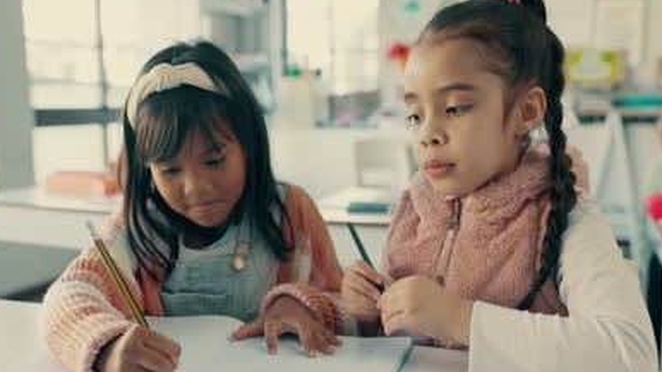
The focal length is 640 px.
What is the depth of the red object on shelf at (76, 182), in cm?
203.9
